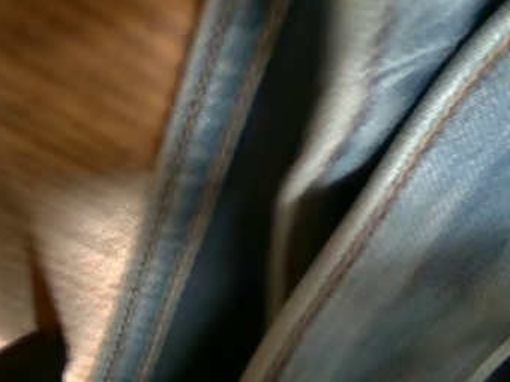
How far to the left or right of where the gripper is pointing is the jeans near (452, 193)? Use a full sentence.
The off-center distance of the jeans near (452, 193) from the gripper centerline is 37 mm to the right.
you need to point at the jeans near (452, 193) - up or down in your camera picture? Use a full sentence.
For the jaws to point directly at the jeans near (452, 193), the camera frame direction is up.
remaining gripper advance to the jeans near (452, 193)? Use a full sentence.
The forward distance from the fingertips along the approach axis to the jeans near (452, 193) is 16 mm.
